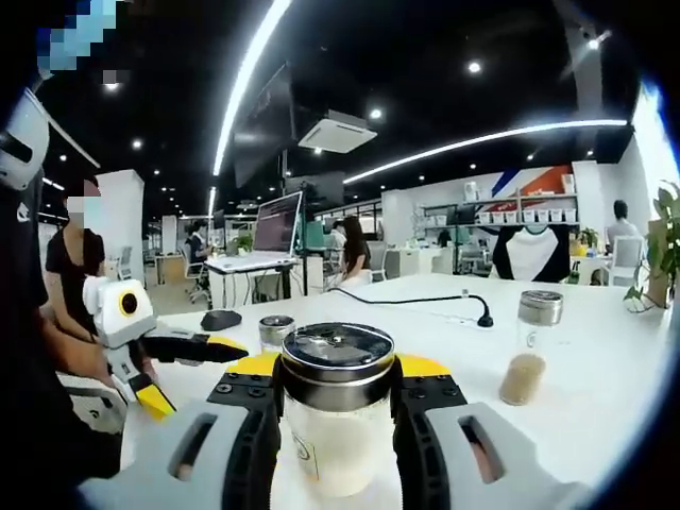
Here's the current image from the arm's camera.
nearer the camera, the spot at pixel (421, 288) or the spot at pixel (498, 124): the spot at pixel (421, 288)
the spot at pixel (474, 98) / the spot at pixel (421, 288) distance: 3.2 metres
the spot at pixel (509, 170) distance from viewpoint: 3.8 metres
